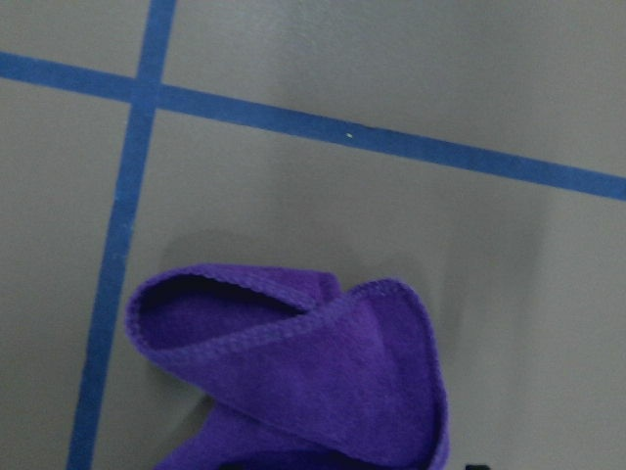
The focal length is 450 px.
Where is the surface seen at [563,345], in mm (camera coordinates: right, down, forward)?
(111, 50, 200)

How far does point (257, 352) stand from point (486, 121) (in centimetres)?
13.3

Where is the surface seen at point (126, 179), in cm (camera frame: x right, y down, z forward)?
(-7.6, -2.2, 18.3)

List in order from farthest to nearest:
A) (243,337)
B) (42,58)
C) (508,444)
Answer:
(508,444) → (42,58) → (243,337)

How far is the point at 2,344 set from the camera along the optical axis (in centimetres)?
18.3

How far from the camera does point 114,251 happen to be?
0.184 m

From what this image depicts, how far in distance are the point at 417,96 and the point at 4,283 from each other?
0.608 feet

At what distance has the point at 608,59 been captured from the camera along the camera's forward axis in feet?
0.638

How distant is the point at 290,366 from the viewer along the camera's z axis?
0.513ft

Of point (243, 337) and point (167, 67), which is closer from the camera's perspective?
point (243, 337)

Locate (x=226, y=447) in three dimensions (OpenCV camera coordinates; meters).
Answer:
(-0.033, 0.082, 0.172)

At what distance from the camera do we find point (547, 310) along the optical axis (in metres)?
0.199

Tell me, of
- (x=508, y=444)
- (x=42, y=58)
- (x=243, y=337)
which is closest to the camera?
(x=243, y=337)

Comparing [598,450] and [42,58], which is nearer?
[42,58]

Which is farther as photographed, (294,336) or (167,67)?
(167,67)

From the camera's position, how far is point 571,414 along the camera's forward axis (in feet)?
0.665

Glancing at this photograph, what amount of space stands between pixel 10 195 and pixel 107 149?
1.67 inches

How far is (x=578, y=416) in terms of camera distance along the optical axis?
0.203 meters

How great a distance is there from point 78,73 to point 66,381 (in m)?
0.125

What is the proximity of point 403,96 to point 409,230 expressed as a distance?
5.6 centimetres

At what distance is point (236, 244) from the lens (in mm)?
188

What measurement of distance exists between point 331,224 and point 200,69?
0.083 meters

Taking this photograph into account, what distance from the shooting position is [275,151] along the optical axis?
0.612 feet
